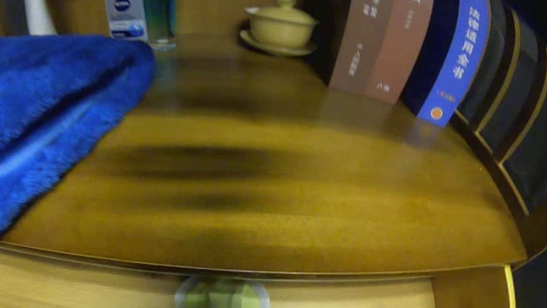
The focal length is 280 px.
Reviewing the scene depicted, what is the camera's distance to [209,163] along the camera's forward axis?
154mm

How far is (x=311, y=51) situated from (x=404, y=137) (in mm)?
150

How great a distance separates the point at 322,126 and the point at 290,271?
127 mm

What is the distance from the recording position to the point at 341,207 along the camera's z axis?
148 millimetres

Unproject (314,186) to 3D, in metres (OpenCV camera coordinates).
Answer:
(0.023, 0.020, 0.156)

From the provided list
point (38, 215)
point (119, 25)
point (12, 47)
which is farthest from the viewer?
point (119, 25)

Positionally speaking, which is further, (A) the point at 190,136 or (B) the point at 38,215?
(A) the point at 190,136

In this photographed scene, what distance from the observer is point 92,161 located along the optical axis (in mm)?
139

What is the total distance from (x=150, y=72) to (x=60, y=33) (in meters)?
0.284

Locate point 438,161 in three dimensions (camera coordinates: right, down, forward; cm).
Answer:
(14.4, -0.3, 21.2)

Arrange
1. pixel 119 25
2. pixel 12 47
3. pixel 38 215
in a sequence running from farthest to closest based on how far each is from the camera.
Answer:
pixel 119 25
pixel 12 47
pixel 38 215

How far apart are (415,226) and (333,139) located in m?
0.086

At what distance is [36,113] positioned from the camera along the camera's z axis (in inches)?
4.10

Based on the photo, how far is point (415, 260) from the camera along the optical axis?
0.132 metres

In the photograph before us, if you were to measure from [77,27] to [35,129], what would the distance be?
32.2 centimetres

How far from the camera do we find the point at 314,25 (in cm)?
27.1

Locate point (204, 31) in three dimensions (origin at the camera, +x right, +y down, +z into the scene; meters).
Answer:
(-0.081, -0.205, 0.355)

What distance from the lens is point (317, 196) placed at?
151 mm

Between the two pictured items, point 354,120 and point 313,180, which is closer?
point 313,180

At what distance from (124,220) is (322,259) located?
0.099 meters

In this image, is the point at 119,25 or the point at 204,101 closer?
the point at 204,101

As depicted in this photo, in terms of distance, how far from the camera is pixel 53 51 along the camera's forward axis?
136 millimetres

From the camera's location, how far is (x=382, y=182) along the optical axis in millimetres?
172
